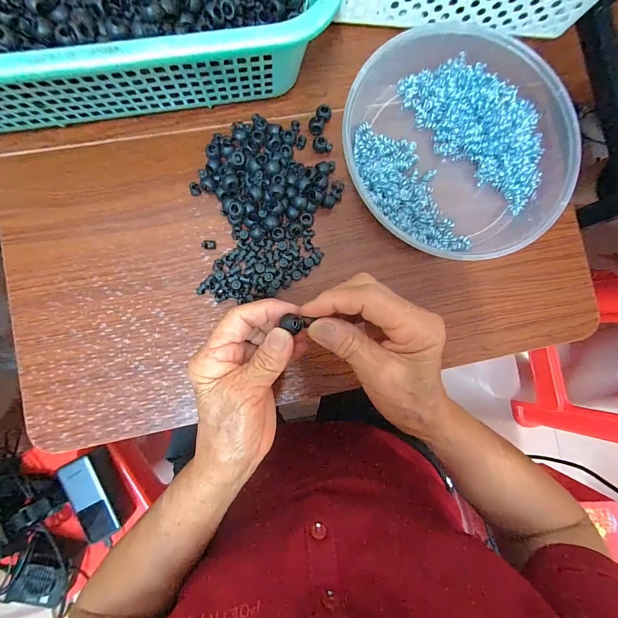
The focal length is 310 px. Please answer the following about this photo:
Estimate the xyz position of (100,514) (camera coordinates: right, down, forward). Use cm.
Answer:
(-32.5, 32.0, 47.7)

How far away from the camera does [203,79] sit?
0.863 feet

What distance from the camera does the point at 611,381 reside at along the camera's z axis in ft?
3.21

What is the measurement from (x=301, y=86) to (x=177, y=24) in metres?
0.12

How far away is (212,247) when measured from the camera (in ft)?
0.98

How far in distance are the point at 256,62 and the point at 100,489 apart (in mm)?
608

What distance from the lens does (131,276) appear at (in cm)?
29.5

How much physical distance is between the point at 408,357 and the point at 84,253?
30.7 cm

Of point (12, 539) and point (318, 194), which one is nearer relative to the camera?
point (318, 194)

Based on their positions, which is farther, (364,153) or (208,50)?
(364,153)

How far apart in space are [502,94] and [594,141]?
0.22 m

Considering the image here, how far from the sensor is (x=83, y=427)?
11.09 inches

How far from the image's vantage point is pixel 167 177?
30.4cm

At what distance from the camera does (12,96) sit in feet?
0.80

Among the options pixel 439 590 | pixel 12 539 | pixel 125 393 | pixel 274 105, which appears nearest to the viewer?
pixel 439 590

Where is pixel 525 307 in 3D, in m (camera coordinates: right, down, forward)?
(0.228, -0.002, 0.322)

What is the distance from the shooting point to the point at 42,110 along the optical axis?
26.8 centimetres

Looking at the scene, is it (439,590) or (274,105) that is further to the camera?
(274,105)

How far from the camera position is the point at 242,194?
0.29 meters

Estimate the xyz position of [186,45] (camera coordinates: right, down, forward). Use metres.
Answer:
(-0.089, -0.192, 0.223)

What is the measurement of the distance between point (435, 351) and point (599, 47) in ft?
1.77

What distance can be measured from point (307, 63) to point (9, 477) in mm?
725

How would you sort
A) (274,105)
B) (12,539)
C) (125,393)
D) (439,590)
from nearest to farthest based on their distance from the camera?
(439,590), (125,393), (274,105), (12,539)
